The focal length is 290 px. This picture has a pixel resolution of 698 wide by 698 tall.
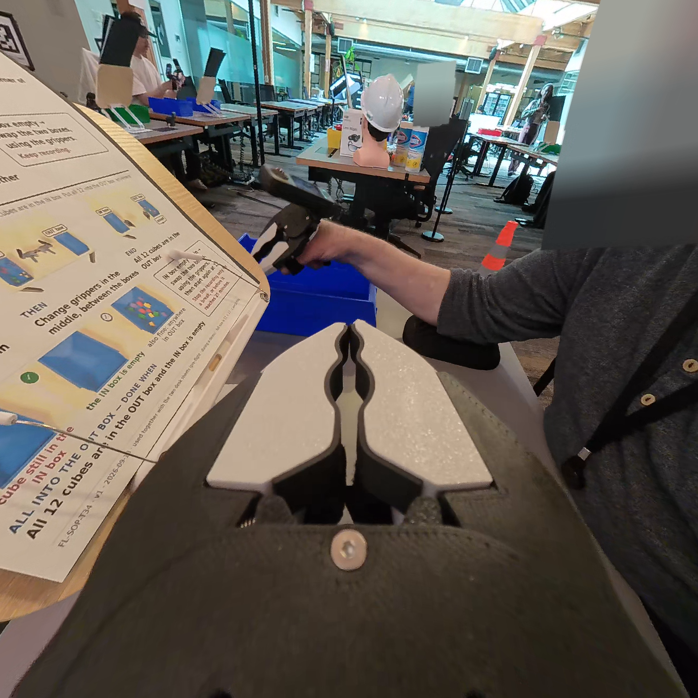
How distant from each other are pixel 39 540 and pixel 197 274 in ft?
0.71

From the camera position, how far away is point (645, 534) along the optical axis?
0.927 feet

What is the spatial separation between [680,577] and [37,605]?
45.7cm

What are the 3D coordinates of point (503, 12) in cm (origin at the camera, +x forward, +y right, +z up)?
(497.9, 262.4, 571.4)

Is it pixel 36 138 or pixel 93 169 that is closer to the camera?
pixel 36 138

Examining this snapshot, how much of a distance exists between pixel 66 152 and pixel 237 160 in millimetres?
5197

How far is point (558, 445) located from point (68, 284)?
1.762 feet

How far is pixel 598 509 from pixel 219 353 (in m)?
0.44

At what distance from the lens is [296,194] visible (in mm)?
412

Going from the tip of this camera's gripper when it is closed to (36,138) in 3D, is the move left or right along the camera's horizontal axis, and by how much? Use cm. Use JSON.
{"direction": "left", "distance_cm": 22.9}

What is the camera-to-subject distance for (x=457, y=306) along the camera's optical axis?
496mm

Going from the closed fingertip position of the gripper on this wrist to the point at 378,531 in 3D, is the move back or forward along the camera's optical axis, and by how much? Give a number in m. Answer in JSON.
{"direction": "back", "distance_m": 0.092}

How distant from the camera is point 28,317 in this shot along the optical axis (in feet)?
0.54

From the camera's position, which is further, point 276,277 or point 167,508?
point 276,277

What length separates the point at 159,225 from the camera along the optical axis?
27.0cm

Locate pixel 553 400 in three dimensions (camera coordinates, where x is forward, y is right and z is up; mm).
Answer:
(421, 294, -74)

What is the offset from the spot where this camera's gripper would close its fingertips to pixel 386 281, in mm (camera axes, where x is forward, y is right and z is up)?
(373, 66, 108)

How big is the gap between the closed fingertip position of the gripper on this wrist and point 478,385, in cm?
42.9

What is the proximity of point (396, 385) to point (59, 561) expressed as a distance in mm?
177

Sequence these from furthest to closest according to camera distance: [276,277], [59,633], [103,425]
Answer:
1. [276,277]
2. [103,425]
3. [59,633]

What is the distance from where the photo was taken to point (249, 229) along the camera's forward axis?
2.78m

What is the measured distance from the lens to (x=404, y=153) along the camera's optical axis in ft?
5.58

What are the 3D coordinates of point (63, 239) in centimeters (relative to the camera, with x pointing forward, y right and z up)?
(19.8, -19.3, 7.5)

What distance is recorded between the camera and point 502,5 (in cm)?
494.3

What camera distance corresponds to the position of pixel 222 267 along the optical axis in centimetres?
31.0

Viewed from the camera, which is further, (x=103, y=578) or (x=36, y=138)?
(x=36, y=138)

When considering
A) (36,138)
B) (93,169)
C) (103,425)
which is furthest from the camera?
(93,169)
